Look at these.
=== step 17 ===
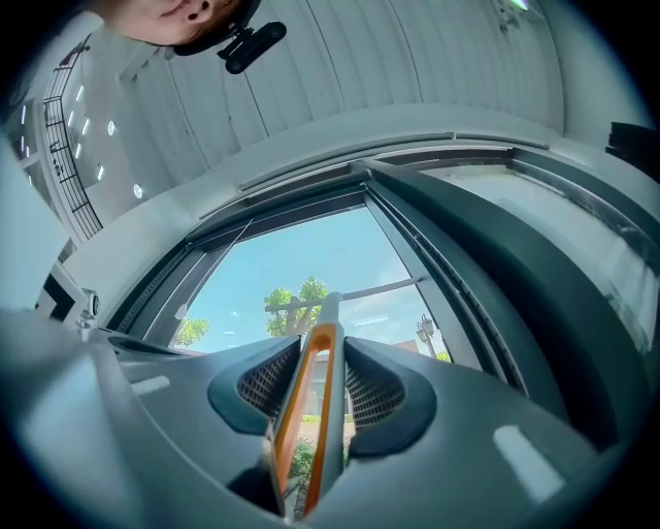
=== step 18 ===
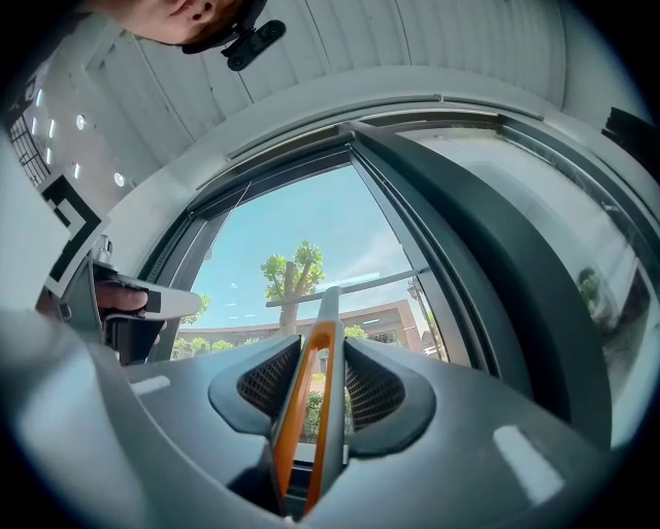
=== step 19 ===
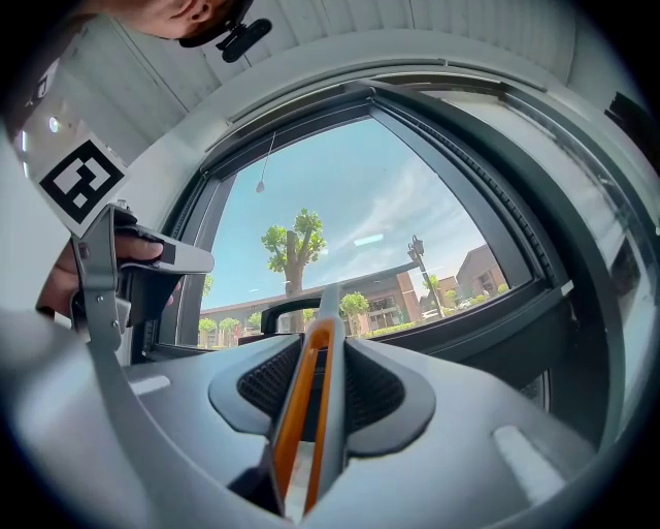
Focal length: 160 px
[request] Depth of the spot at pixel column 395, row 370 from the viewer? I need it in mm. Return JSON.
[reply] {"answer_mm": 54}
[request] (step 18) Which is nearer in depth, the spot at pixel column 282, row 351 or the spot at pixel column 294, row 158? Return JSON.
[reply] {"answer": "spot at pixel column 282, row 351"}
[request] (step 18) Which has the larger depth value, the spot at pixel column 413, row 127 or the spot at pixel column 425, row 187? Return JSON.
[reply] {"answer": "spot at pixel column 413, row 127"}
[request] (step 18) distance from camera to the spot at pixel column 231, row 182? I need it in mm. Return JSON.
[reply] {"answer_mm": 546}
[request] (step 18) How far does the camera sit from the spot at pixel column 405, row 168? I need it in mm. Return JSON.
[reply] {"answer_mm": 232}
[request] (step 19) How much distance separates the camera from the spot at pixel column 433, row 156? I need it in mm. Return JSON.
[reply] {"answer_mm": 261}
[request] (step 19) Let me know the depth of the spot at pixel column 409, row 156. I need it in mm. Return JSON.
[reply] {"answer_mm": 352}
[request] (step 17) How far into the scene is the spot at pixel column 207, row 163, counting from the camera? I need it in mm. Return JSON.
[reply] {"answer_mm": 1190}
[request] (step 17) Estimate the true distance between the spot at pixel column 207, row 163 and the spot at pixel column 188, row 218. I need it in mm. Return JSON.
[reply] {"answer_mm": 1076}
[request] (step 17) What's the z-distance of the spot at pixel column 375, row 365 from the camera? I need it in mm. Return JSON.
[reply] {"answer_mm": 68}
